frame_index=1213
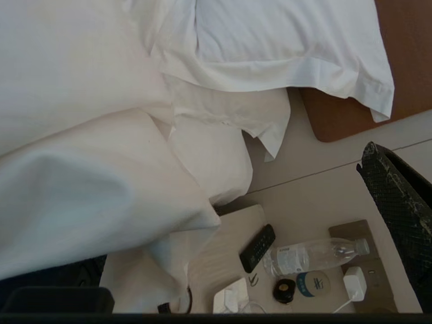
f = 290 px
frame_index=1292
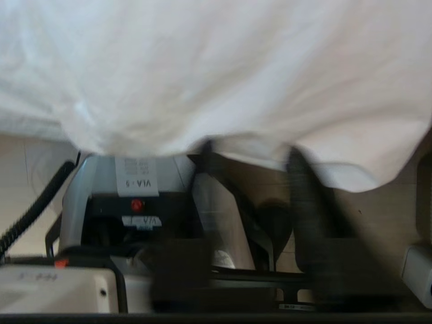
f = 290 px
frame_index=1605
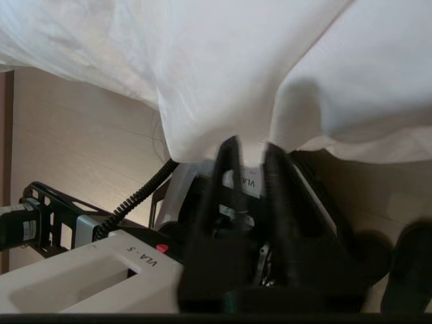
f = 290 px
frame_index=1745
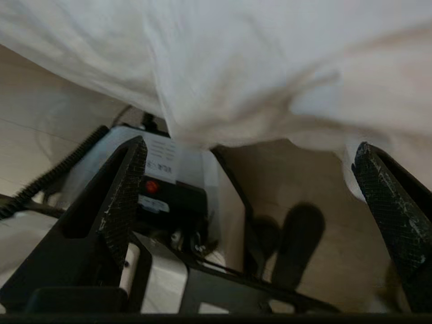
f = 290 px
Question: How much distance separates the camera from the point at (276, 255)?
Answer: 881 millimetres

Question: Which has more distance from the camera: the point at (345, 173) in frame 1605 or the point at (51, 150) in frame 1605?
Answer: The point at (51, 150) in frame 1605

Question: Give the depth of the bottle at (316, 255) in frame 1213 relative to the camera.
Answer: 640 millimetres

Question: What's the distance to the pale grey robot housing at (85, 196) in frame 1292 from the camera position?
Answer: 706 millimetres

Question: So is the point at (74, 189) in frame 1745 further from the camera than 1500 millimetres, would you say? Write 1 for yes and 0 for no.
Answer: 0

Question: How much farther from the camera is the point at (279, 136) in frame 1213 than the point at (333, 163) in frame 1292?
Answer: 573 millimetres

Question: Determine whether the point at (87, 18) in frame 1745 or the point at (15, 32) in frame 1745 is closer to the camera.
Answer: The point at (87, 18) in frame 1745

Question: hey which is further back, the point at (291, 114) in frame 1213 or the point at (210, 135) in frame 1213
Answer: The point at (291, 114) in frame 1213

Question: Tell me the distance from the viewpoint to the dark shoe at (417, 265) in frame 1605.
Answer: 668 millimetres

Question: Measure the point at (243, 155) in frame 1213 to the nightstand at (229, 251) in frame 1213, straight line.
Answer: 211 millimetres

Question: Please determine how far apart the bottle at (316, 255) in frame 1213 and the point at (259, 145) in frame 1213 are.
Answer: 325 millimetres

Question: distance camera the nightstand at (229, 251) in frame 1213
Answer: 608 millimetres

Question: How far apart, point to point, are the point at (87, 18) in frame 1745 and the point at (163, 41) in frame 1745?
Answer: 127 millimetres

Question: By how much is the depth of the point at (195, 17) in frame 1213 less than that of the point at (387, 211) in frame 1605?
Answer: 259 millimetres

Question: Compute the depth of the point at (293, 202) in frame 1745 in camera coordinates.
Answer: 876 millimetres

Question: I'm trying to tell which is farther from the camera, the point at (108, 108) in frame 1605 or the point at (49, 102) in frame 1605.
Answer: The point at (49, 102) in frame 1605

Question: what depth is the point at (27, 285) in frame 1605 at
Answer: 345 millimetres

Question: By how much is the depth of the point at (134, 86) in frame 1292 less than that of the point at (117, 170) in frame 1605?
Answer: 1059 millimetres

